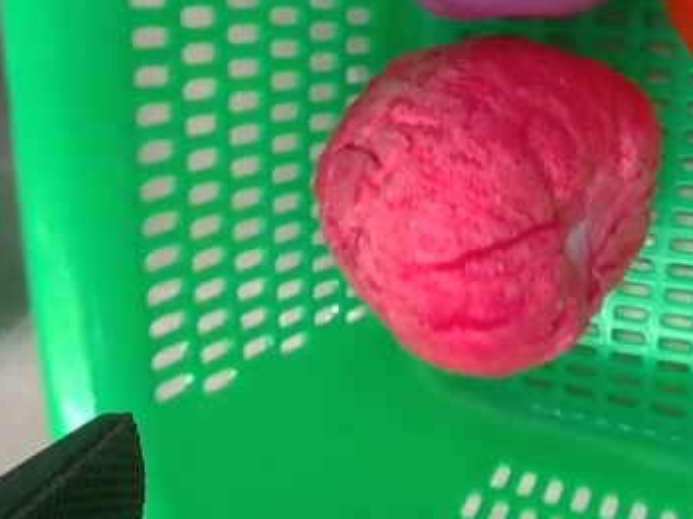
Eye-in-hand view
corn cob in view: No
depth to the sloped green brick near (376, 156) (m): No sloped green brick in view
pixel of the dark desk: No dark desk in this image
